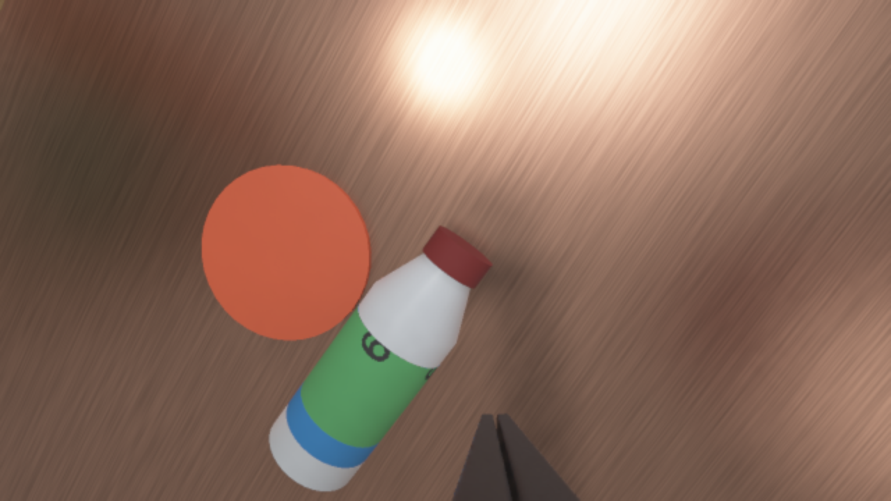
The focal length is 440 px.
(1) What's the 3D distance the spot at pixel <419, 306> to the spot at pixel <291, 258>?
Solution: approx. 8.6cm
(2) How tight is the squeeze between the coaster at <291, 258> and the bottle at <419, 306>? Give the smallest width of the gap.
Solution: approx. 1.0cm
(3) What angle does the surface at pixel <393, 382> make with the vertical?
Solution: approx. 64°
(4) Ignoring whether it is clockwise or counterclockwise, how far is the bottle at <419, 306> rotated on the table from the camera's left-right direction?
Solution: approx. 54°
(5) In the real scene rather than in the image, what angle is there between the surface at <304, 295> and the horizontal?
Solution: approx. 0°
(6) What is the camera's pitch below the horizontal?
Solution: approx. 81°
